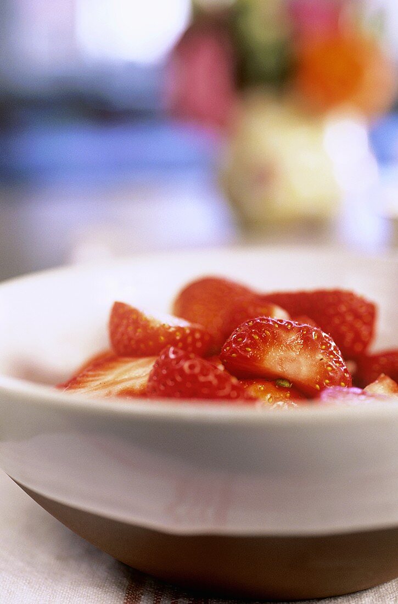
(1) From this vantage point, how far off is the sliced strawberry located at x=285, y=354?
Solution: 0.294 m
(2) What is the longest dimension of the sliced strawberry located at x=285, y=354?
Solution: 0.033 m
